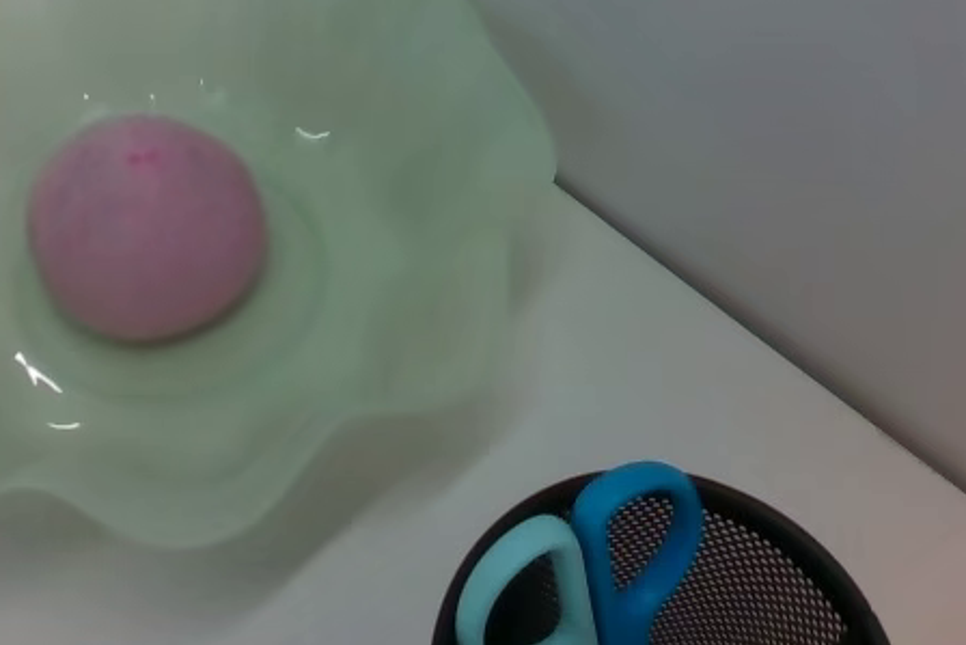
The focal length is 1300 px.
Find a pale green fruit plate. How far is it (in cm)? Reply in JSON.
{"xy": [443, 63], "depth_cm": 39.5}
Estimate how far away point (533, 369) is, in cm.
38.6
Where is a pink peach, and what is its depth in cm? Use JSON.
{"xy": [143, 229], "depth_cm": 35.1}
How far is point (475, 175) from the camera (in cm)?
37.5
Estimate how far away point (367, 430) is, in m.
0.370
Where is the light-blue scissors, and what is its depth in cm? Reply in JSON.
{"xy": [604, 581], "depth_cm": 23.8}
